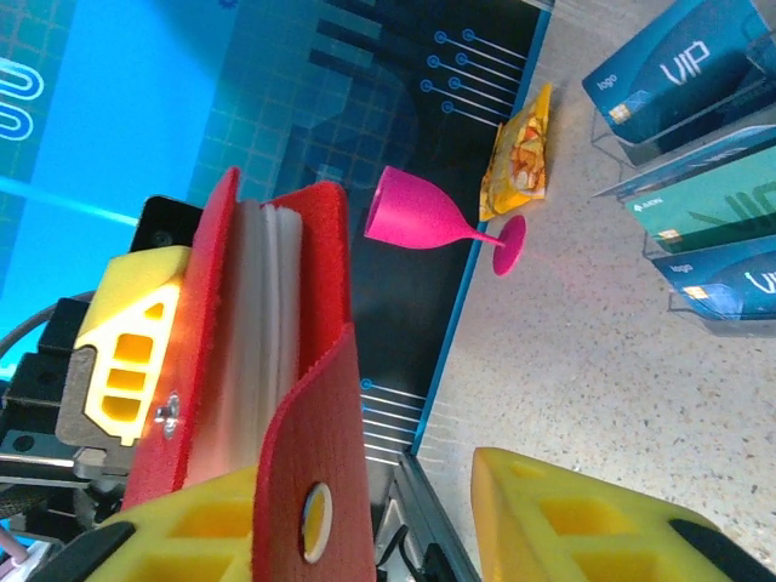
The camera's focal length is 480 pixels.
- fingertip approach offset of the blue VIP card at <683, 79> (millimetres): 156
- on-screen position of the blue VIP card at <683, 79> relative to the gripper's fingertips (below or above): above
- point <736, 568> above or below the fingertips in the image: below
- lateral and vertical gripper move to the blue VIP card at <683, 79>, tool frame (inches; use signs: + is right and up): (5, 3)
